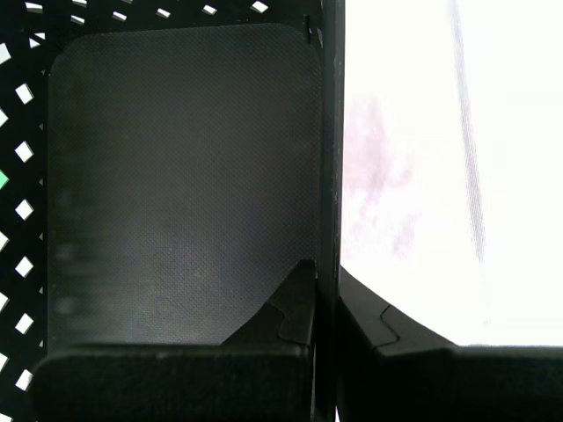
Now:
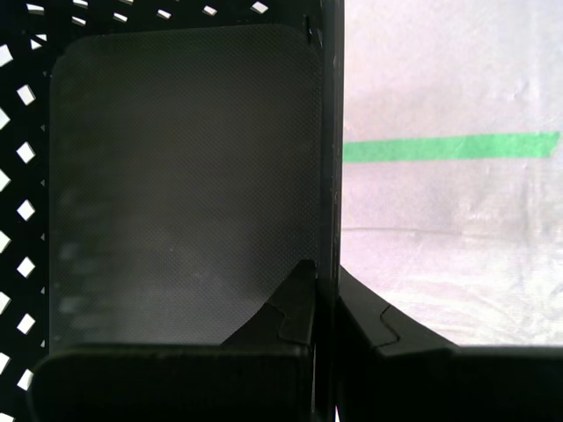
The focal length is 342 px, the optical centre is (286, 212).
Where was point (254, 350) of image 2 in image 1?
on the gripper
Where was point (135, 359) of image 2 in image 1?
on the gripper
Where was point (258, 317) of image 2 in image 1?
on the gripper
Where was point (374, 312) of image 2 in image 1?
on the gripper
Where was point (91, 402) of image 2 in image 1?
on the gripper
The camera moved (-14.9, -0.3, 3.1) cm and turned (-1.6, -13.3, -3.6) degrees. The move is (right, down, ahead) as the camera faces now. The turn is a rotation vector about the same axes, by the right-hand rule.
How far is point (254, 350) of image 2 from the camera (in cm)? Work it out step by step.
In image 1: it moves with the camera, so can't triangulate
Depth by eye ≈ 3.5 cm
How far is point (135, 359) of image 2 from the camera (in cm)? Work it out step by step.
In image 1: it moves with the camera, so can't triangulate
Depth by eye ≈ 3.4 cm
